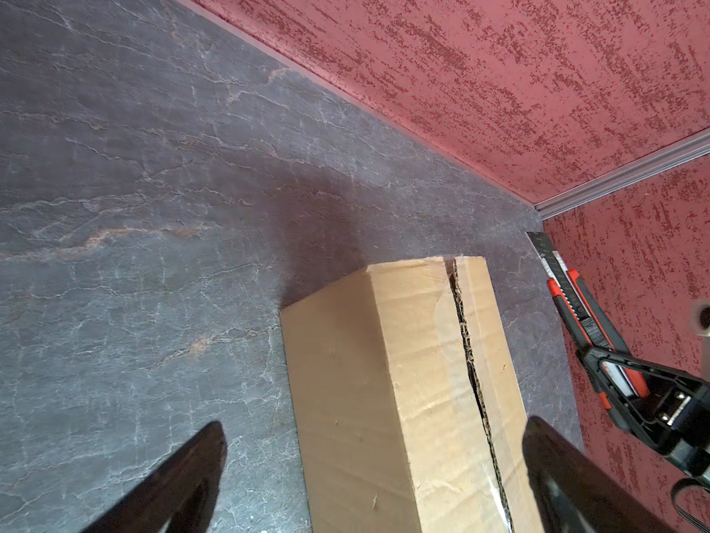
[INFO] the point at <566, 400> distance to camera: 59 centimetres
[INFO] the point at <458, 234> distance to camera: 53 centimetres
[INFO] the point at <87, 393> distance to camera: 23 centimetres
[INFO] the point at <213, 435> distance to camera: 9 centimetres
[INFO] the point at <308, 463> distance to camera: 28 centimetres
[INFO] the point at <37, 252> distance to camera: 24 centimetres
